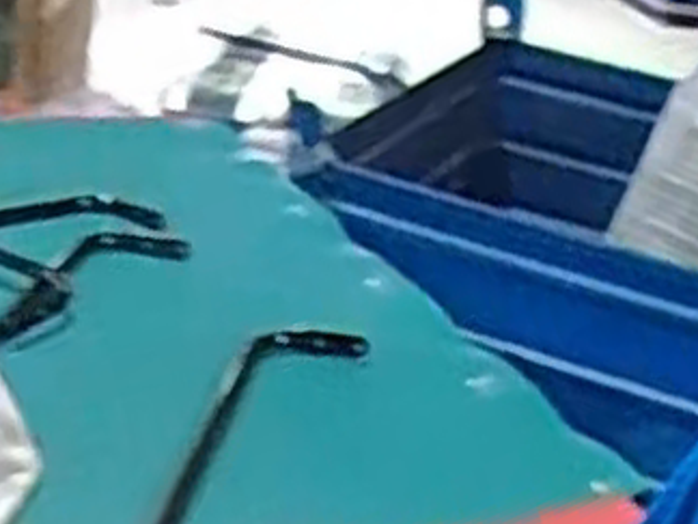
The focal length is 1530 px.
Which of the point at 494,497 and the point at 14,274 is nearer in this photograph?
the point at 494,497

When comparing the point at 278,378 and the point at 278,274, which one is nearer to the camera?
the point at 278,378

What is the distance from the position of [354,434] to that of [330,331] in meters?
0.17

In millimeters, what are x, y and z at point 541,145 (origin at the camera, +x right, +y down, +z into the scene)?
(371, -224, 2924)

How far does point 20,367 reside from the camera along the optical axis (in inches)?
44.55

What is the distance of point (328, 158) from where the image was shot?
2.19m

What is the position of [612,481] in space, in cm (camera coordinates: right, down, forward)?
(18.1, 15.1, 103.6)

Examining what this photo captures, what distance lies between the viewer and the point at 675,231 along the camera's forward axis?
103.55 inches

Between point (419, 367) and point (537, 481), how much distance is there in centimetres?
18.8

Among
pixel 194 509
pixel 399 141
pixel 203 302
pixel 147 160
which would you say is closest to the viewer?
pixel 194 509

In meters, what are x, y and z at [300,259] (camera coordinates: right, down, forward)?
(-0.043, -0.002, 1.353)

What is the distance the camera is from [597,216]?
295.1cm

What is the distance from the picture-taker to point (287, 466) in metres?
1.00

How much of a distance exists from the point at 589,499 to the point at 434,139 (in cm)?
175.7

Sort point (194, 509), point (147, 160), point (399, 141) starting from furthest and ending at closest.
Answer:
point (399, 141)
point (147, 160)
point (194, 509)

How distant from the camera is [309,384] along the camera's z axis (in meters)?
1.13

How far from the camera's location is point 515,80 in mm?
2935

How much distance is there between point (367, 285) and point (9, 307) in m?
0.30

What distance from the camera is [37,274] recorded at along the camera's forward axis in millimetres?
1221

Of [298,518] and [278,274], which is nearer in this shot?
[298,518]

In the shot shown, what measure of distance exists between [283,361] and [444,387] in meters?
0.12

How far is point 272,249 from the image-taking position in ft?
4.52

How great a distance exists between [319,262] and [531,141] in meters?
1.62
